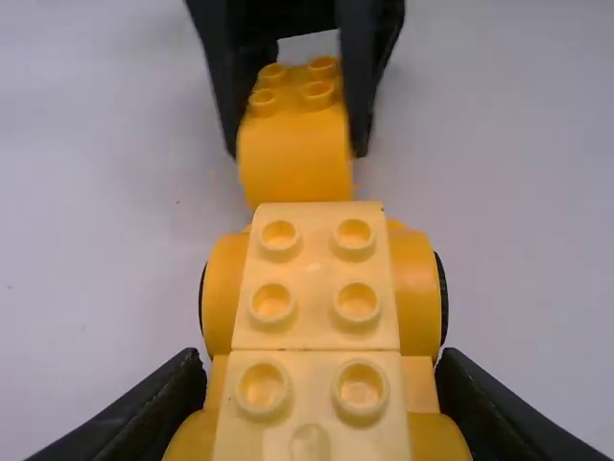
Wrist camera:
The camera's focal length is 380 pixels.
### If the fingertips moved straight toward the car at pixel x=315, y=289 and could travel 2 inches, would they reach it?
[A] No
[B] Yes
B

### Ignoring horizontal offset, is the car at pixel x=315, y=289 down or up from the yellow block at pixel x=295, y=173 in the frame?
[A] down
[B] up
A

